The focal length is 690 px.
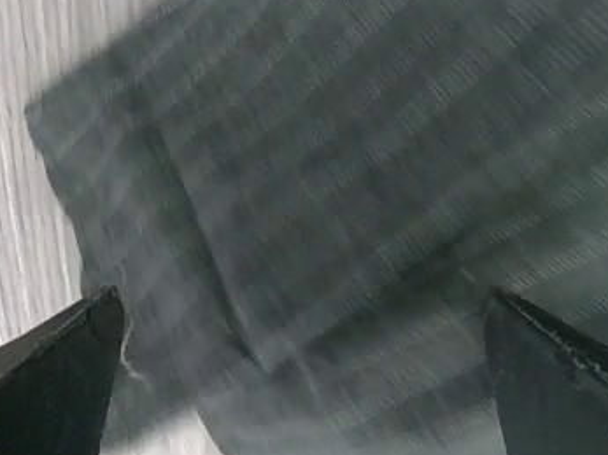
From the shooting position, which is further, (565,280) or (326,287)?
(326,287)

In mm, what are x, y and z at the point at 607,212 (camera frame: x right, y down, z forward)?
(62, -3, 137)

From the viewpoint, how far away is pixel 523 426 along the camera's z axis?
12.4 centimetres

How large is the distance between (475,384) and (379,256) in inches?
1.48

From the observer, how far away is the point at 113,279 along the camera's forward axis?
0.666ft

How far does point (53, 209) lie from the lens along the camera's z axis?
21.9cm

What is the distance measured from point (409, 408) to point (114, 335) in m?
0.073

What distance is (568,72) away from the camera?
0.444ft

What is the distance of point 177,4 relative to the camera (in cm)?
17.7

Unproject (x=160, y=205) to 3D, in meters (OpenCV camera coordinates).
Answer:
(-0.039, -0.006, 0.187)

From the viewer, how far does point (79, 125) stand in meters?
0.196

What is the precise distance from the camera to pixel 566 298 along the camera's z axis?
144 millimetres

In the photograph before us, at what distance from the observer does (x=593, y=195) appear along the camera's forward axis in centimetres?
13.8

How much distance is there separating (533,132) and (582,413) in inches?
2.54

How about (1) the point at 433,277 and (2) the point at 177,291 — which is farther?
(2) the point at 177,291

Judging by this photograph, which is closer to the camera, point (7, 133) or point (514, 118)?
point (514, 118)

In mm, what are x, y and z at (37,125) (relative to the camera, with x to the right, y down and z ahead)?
(-78, -30, 203)

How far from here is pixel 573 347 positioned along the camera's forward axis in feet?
0.352

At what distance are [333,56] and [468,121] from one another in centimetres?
3.7

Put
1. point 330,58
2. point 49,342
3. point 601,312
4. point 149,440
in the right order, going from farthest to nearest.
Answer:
point 149,440 → point 330,58 → point 601,312 → point 49,342

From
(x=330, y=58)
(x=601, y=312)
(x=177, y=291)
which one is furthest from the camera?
(x=177, y=291)

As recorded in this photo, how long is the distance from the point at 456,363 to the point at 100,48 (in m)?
0.125

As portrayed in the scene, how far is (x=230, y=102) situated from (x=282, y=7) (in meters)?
0.028
